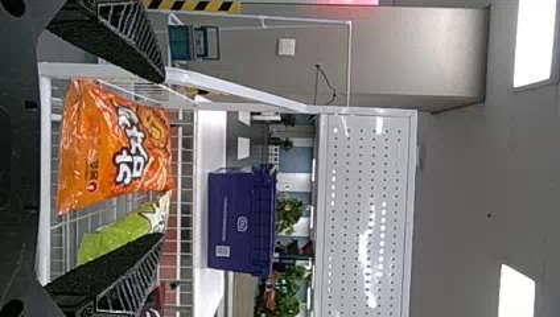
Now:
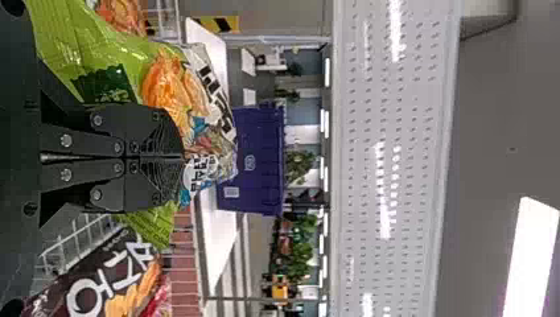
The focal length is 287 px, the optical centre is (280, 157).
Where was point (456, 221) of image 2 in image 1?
[442, 283]
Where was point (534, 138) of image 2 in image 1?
[507, 207]
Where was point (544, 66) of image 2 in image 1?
[510, 144]
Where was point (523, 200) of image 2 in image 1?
[503, 268]
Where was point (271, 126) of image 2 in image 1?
[264, 191]
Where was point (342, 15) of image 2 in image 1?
[327, 138]
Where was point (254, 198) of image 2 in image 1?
[244, 259]
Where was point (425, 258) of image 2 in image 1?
out of view
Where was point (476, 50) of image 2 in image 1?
[453, 122]
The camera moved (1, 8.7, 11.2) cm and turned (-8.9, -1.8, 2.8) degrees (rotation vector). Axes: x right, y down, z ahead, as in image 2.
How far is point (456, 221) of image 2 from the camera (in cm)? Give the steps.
Match in image 1: (442, 283)
Lens distortion: small
Corrected for the turn = (442, 283) rotated by (8.9, 1.8, -2.8) degrees = (450, 227)
Disparity in x = 450 - 456 = -6 px, too small to triangulate
Depth by eye ≈ 259.9 cm
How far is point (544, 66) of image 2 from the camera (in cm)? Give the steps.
Match in image 1: (510, 144)
Lens distortion: small
Corrected for the turn = (510, 144) rotated by (8.9, 1.8, -2.8) degrees = (529, 86)
Disparity in y = 86 - 66 = 20 px
Pixels from centre = 86 - 157 = -71 px
Depth = (focal length * move down - pixels from centre * move ahead) / disparity = (287 * 8.7 - (-71) * 11.2) / 20 = (2496.9 - (-795.2)) / 20 = 3292.1 / 20 = 164.6 cm
